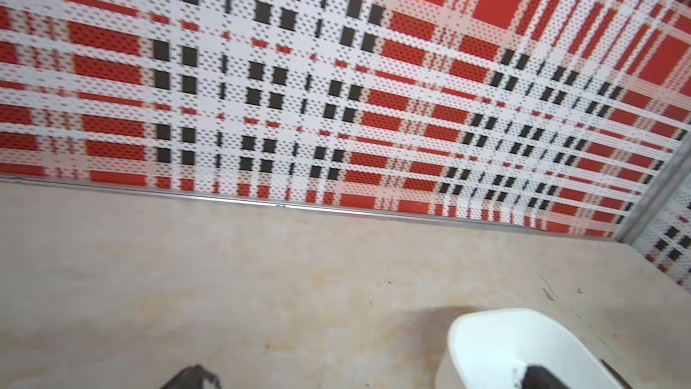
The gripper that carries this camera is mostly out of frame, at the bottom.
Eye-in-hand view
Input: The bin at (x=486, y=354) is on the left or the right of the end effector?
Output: Right
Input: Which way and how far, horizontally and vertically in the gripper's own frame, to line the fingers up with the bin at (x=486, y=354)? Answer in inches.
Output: 5.5in right, then 8.5in down
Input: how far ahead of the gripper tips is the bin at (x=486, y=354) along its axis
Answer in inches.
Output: Approximately 7.3in
